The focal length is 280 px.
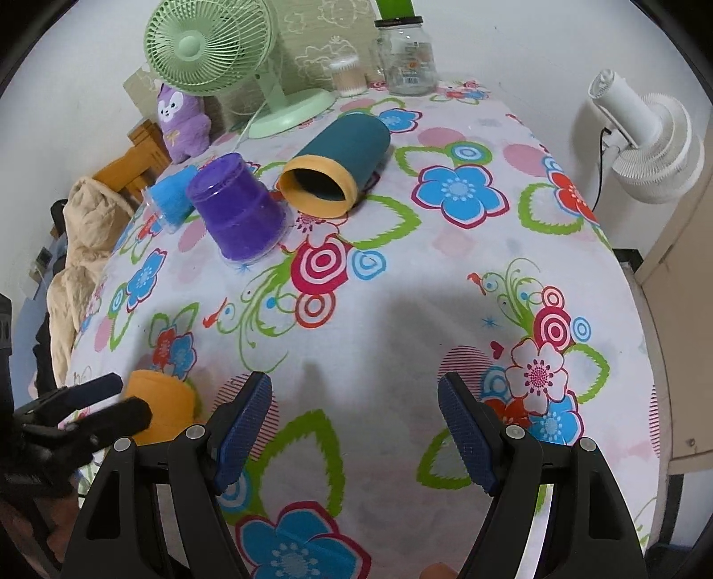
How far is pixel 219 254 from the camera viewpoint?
9.64 inches

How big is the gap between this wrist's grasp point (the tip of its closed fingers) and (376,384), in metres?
0.025

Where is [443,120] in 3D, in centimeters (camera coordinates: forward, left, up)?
(27.3, -11.1, 22.9)

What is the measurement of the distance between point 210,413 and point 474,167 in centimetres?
30.2

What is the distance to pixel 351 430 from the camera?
14.0 centimetres

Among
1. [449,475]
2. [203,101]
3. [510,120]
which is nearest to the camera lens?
[449,475]

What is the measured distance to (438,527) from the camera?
0.333ft

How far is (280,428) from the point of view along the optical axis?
15.0 cm

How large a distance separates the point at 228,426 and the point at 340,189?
8.61 inches

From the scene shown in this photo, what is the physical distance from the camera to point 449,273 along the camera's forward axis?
0.170m

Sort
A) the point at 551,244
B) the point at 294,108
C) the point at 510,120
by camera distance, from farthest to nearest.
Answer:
1. the point at 294,108
2. the point at 510,120
3. the point at 551,244

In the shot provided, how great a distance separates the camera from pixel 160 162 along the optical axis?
1.674 feet

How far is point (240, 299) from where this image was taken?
0.208 metres

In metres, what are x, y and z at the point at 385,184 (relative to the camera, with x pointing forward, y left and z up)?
(0.230, -0.028, 0.109)

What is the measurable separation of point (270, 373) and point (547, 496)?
185 mm

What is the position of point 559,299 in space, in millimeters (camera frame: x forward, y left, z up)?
(140, -132, 3)

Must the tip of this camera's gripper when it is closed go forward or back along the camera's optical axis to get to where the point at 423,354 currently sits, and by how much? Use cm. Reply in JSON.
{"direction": "forward", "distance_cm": 2.2}

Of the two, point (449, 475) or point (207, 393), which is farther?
point (207, 393)

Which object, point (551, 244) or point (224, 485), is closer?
point (224, 485)

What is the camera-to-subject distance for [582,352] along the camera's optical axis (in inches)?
4.76

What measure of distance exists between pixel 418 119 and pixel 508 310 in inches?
10.88

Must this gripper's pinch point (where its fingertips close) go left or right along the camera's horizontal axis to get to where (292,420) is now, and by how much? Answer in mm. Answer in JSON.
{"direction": "left", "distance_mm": 38}

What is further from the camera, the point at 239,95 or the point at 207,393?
the point at 239,95

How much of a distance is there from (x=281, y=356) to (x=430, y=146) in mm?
249

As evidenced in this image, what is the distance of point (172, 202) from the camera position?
0.906 ft

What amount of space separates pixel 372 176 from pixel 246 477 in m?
0.267

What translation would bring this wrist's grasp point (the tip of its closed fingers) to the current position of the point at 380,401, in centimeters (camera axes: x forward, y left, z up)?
(1.5, -1.3, -1.7)
